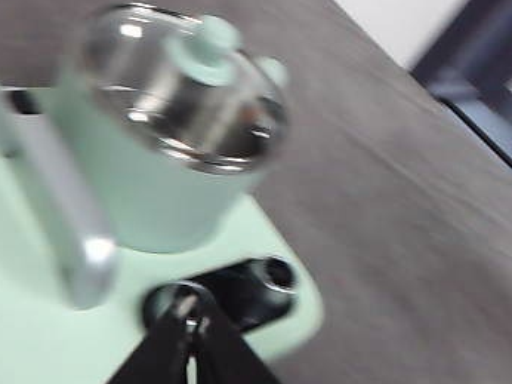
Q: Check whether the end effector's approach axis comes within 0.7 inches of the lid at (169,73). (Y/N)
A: N
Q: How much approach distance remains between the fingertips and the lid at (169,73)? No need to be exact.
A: 13 inches along the approach axis.
